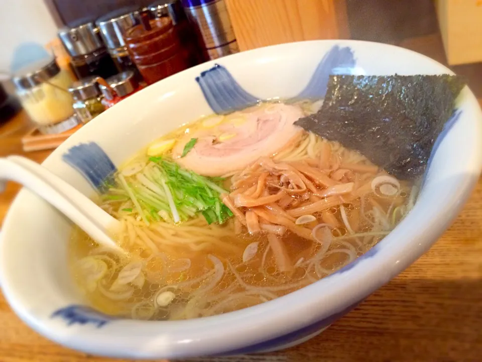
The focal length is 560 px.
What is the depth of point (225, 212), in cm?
41.0
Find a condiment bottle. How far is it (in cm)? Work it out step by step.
Pixel: (46, 95)
Edges: (31, 64), (63, 130)
Size in the image = √((63 - 31)² + (130 - 64)²) = 73 px
Actual size ≈ 8.1 cm
Distance = focal length × actual size / size in the image = 560 × 8.1 / 73 = 62.1 cm
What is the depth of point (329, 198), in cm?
38.6
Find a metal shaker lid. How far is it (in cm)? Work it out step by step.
Pixel: (36, 73)
Edges: (13, 83), (57, 64)
Size in the image = √((57 - 13)² + (83 - 64)²) = 48 px
Actual size ≈ 5.2 cm
Distance = focal length × actual size / size in the image = 560 × 5.2 / 48 = 60.7 cm
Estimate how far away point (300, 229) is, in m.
0.378
